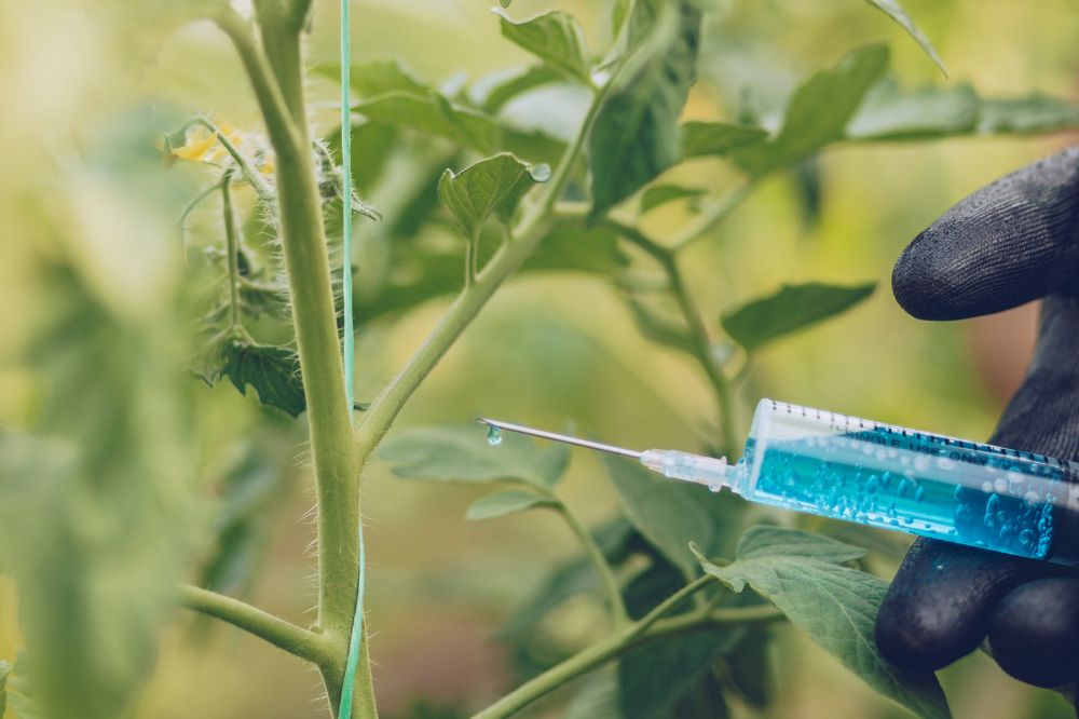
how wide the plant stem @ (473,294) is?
0.2 inches
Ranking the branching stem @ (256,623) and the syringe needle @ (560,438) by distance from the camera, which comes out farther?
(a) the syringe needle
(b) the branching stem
(a) the syringe needle
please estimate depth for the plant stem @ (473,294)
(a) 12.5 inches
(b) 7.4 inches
(a) 12.5 inches
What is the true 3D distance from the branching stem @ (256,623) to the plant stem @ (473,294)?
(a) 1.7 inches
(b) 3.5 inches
(b) 3.5 inches
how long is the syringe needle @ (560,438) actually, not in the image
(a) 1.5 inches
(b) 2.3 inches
(a) 1.5 inches
